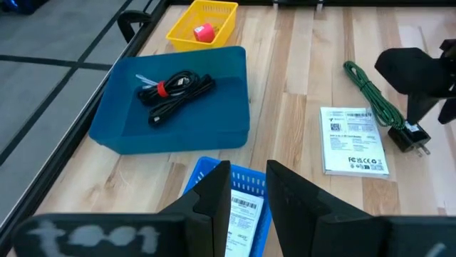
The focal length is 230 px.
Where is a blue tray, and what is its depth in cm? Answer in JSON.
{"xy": [203, 134], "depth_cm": 34.9}
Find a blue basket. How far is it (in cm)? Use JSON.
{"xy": [247, 178], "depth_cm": 31.1}
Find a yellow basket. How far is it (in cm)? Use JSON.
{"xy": [214, 13], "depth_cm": 57.4}
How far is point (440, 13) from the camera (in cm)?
51.2
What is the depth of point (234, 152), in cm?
38.7
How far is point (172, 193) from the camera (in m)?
0.361
